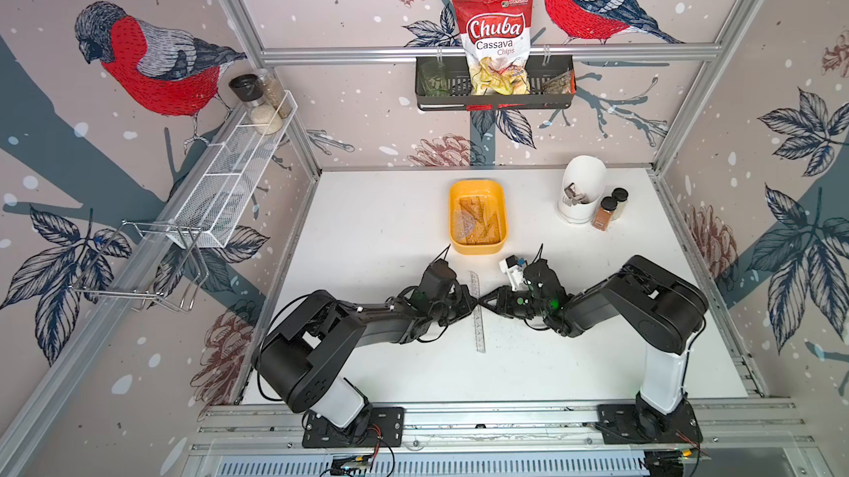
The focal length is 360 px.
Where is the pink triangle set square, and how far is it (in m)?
(487, 224), 1.077 m
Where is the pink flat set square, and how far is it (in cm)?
(465, 222), 107.9 cm
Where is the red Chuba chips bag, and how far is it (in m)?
(495, 28), 0.816 m
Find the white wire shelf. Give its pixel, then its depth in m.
(235, 165), 0.807 m
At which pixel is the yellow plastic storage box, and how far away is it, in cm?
(478, 208), 111.9 cm
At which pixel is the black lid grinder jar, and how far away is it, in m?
(249, 88), 0.784 m
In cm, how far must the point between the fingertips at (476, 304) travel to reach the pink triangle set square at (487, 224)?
25.5
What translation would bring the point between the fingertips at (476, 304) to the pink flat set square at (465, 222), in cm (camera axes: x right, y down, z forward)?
-3.1, -19.3, 17.2
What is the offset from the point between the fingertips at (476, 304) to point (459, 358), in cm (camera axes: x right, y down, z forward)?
-4.0, 10.3, -7.7
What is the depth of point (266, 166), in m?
0.802
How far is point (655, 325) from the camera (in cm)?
49.4
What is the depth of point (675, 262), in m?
1.000
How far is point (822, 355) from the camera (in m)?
0.706
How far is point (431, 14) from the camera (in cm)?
89.9
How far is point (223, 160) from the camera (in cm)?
78.0
